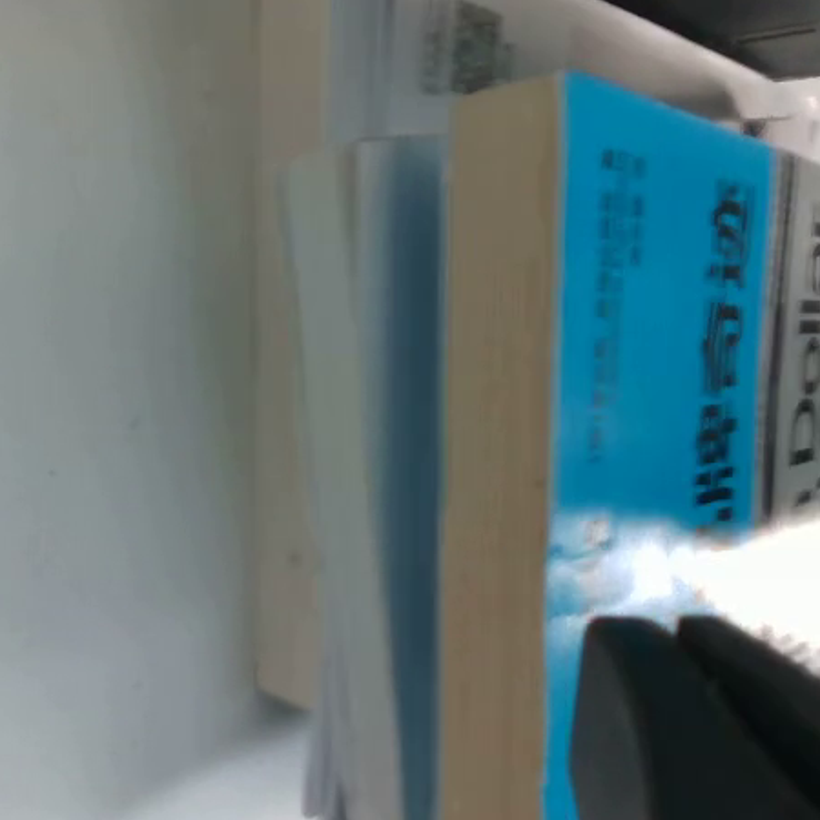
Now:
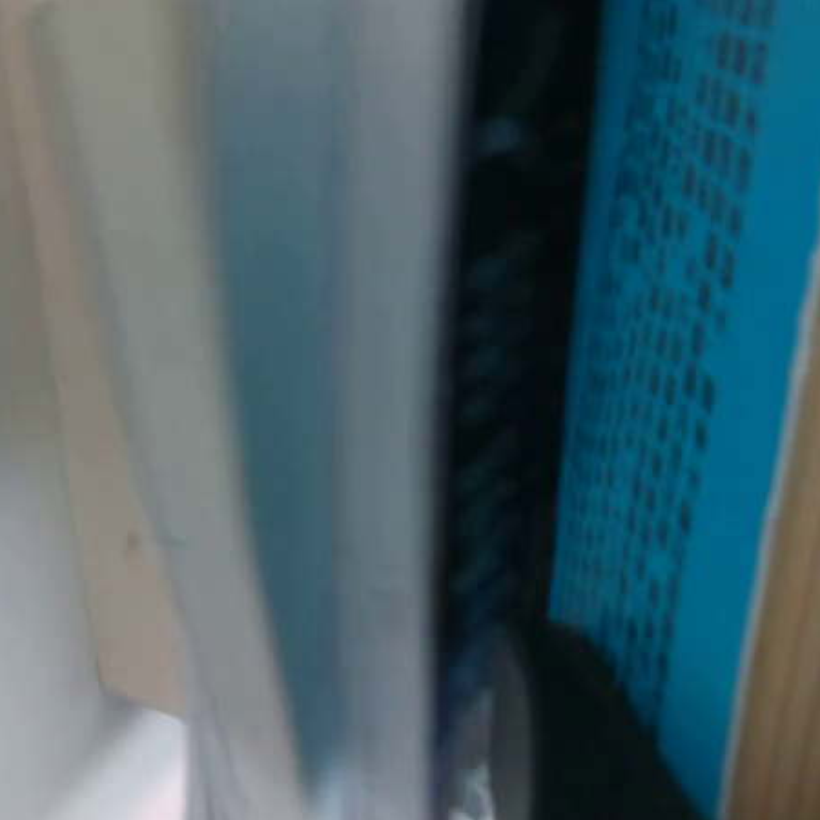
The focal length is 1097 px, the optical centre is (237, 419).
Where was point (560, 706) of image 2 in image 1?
on the gripper
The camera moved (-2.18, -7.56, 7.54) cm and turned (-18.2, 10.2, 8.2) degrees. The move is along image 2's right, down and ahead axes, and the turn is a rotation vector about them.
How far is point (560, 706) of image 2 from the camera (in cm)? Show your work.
Same point in image 1: it moves with the camera, so can't triangulate
Estimated depth ≈ 9.0 cm
